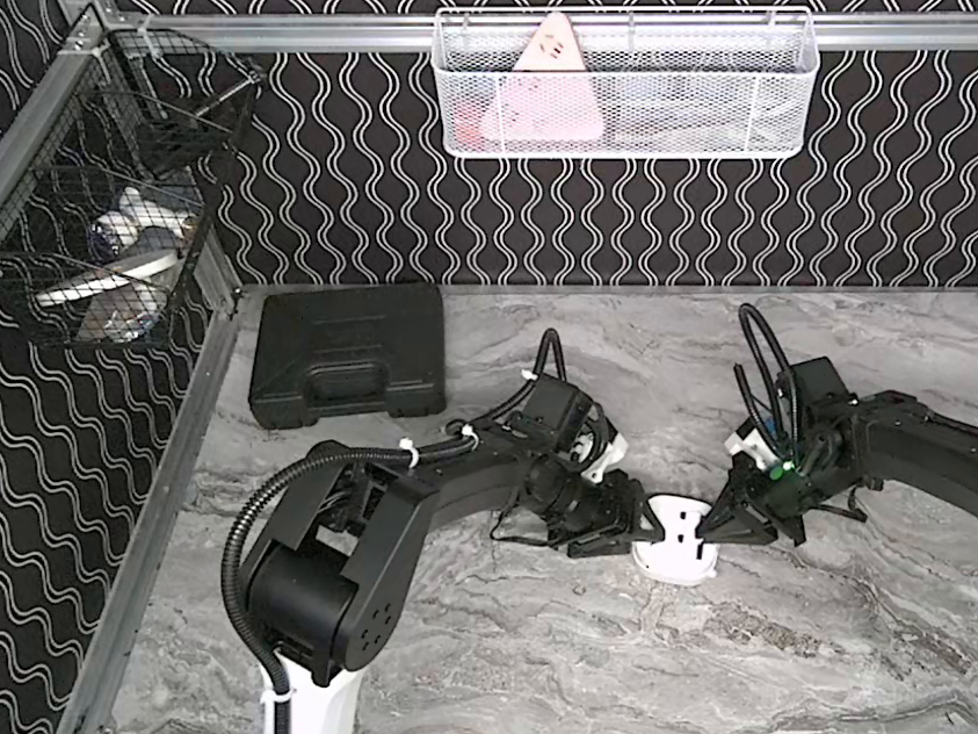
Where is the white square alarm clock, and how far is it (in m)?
(681, 555), 0.939 m
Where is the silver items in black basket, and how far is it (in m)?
(132, 247), 0.871 m
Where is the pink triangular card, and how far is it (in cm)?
(549, 94), 88.1 cm
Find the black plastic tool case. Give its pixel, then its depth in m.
(343, 348), 1.094 m
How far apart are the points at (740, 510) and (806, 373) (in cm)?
15.1
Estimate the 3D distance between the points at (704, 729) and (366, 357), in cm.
58.6
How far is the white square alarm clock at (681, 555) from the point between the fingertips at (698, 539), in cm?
2.8
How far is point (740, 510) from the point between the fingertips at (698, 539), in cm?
10.2
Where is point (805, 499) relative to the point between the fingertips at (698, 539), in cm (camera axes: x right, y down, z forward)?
9.4, -5.6, -9.3
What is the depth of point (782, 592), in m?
0.944
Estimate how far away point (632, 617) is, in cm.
92.7
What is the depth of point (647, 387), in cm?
113.0
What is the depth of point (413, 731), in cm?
85.6
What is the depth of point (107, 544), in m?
0.983
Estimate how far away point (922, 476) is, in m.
0.670
